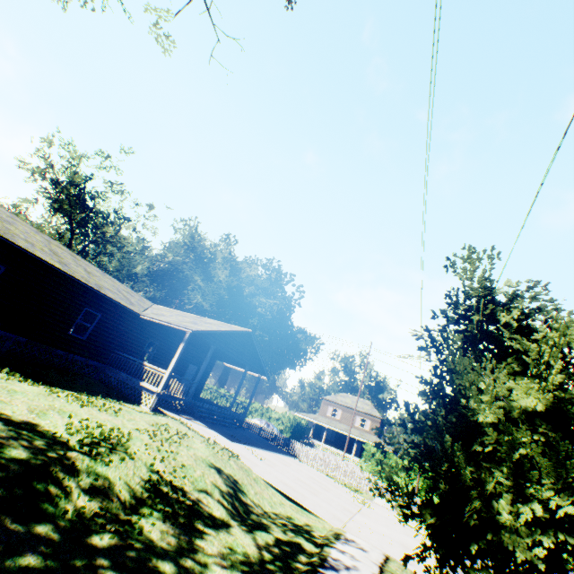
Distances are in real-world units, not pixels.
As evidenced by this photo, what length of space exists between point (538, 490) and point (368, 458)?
3753 centimetres

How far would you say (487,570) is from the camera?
338 centimetres

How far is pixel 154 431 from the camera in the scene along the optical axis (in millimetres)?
9594

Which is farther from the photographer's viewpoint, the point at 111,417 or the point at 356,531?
the point at 356,531

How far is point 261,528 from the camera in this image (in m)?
7.57

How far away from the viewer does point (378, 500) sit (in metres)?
18.9

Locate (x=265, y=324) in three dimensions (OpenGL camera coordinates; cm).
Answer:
(-496, -840, -6475)

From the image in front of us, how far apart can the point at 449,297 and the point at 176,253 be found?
75.4 m

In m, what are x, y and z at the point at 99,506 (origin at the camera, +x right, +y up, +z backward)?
(-3.40, -3.96, -5.19)

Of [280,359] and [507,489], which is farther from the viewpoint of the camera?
[280,359]

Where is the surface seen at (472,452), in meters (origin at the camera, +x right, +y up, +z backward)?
(2.47, -2.21, -3.83)

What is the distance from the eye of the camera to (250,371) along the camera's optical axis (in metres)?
25.4

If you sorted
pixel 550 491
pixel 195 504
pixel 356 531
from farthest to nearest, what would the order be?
pixel 356 531 > pixel 195 504 > pixel 550 491

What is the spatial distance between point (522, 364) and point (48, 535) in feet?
24.2

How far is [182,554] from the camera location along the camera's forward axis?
5.07 metres

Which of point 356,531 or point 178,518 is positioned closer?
point 178,518

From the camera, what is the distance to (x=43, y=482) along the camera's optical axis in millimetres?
4816

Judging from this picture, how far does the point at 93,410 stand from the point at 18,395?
2086 mm

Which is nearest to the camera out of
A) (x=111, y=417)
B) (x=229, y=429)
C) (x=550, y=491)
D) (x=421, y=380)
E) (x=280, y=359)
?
(x=550, y=491)

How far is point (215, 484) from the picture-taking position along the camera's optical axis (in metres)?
8.17

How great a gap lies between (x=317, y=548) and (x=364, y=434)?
43.5 m

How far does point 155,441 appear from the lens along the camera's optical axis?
8.52 metres

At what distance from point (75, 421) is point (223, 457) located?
516cm
